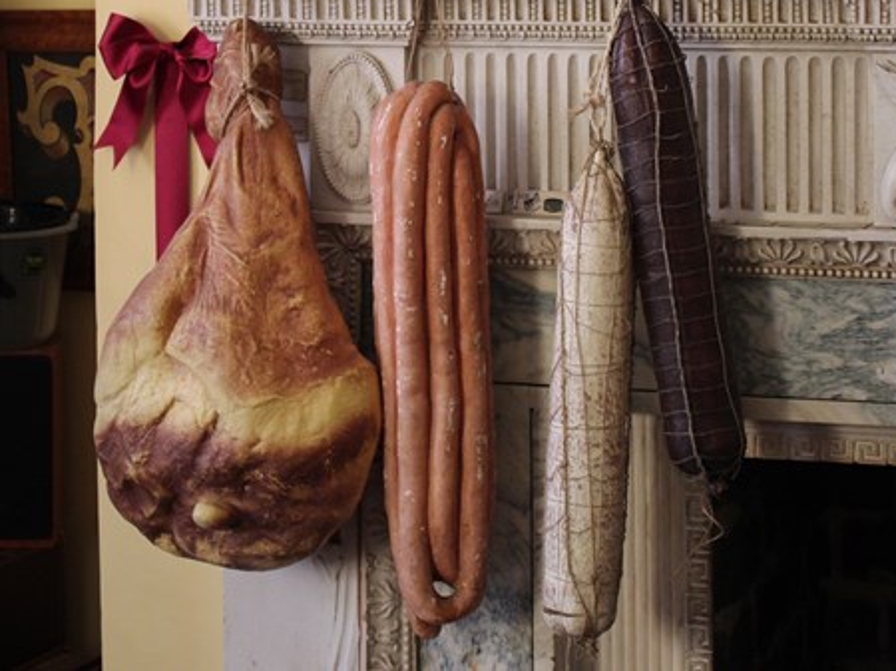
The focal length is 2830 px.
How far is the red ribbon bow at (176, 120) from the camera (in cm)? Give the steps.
Edge pixels: (164, 41), (158, 256)
True size ~ 28.6 cm
Size in pixels = sqrt((164 - 158)**2 + (256 - 41)**2) = 215 px
Depth = focal length * true size / size in pixels = 2830 * 28.6 / 215 = 376.5 cm
